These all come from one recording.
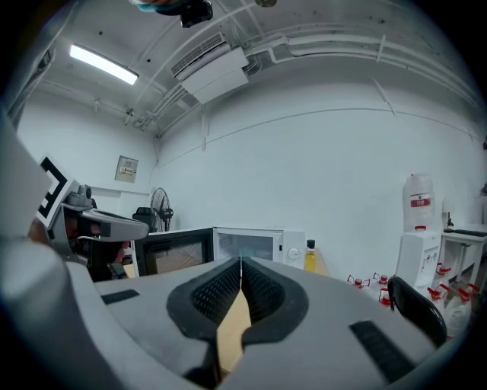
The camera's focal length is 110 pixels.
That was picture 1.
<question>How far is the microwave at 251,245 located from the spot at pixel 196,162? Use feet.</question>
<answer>4.7</answer>
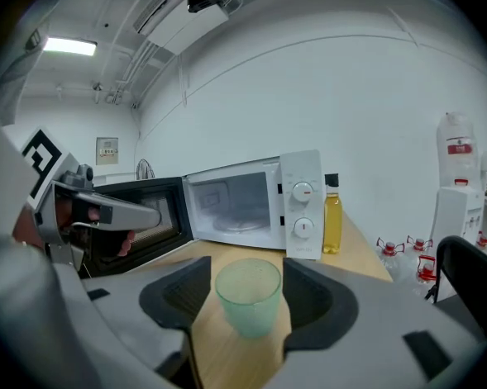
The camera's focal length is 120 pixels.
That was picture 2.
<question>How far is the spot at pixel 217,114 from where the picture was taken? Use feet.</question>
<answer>3.5</answer>
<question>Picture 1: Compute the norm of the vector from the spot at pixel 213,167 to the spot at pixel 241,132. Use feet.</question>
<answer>1.9</answer>
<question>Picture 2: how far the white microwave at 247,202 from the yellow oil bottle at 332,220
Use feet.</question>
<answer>1.4</answer>
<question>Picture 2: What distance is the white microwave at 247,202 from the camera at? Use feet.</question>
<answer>2.1</answer>
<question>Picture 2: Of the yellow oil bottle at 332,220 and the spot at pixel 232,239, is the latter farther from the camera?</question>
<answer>Yes</answer>
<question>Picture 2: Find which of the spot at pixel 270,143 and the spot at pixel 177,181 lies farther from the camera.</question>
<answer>spot at pixel 270,143</answer>
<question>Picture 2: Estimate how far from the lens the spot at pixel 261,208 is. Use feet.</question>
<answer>1.9</answer>
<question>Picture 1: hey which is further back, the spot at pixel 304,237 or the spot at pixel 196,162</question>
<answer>spot at pixel 196,162</answer>
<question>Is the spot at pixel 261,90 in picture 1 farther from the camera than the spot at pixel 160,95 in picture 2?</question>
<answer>No</answer>
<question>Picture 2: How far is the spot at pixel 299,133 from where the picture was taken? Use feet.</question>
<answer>2.5</answer>
